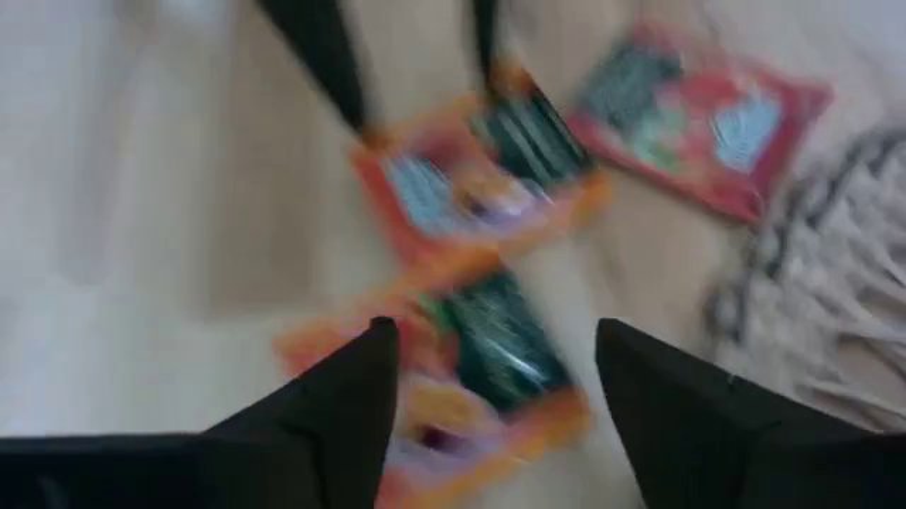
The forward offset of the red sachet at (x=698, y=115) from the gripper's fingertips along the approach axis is 8.1 cm.
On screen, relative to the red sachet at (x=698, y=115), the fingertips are lower.
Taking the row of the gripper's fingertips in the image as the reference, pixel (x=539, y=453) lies below it.
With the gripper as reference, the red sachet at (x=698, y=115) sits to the right.
